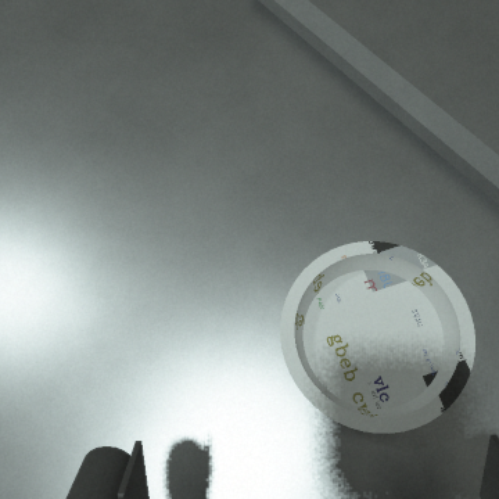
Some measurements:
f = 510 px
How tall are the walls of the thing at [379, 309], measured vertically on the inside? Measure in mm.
9 millimetres
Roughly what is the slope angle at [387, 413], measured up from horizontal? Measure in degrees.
65 deg
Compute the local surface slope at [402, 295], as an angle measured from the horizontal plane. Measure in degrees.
0 deg
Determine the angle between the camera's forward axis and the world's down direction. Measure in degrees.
22 deg
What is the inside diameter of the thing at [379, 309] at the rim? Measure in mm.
57 millimetres
